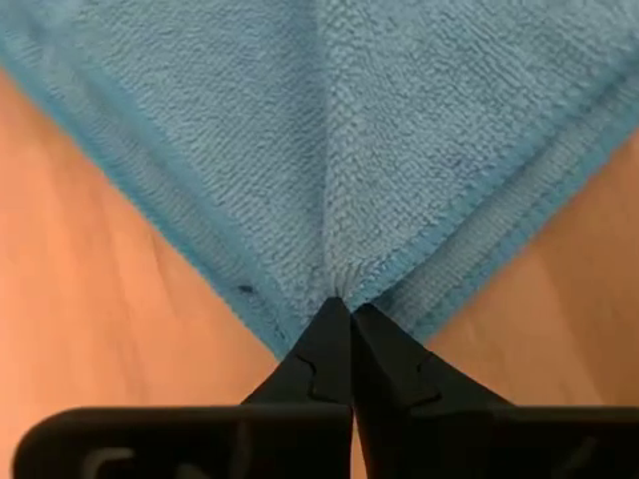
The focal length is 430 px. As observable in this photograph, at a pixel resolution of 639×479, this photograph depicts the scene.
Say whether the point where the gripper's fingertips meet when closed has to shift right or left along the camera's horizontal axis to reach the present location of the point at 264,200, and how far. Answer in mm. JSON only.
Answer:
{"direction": "left", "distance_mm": 24}

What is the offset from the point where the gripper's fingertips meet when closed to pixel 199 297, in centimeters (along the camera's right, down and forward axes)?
(-4.4, -0.3, 1.1)

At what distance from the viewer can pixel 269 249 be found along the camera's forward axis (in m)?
0.113

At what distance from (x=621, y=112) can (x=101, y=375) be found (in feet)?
0.506

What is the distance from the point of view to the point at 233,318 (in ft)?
0.388

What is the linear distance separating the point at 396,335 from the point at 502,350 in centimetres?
3.6

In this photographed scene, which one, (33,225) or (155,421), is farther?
(33,225)

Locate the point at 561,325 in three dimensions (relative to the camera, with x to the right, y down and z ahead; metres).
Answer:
(0.057, 0.020, 0.101)

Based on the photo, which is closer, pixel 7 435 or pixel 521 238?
pixel 521 238

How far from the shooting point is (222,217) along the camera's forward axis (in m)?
0.117

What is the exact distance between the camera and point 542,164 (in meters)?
0.104

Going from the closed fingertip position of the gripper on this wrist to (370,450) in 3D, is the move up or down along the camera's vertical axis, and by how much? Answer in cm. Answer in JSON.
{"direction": "down", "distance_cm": 2.2}

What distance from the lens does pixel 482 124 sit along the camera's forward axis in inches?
4.16

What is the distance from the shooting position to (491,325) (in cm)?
10.4

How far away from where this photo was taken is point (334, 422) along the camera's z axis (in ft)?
0.115

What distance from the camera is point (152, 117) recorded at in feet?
0.403

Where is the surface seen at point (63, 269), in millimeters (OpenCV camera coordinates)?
(-78, 9, 130)

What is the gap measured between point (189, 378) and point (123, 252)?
0.137 ft

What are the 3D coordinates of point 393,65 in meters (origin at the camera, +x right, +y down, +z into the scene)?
(0.019, -0.044, 0.109)

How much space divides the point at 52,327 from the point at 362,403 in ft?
0.330

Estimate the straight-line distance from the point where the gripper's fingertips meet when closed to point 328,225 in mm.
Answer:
24

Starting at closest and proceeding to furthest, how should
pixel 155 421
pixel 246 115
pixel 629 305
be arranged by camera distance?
pixel 155 421
pixel 629 305
pixel 246 115

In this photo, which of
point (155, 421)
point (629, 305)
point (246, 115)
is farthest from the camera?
point (246, 115)

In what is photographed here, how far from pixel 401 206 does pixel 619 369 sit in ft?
0.203

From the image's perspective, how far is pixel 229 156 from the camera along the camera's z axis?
0.118 meters

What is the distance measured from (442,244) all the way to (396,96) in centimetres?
3.9

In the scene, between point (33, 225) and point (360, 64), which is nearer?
point (360, 64)
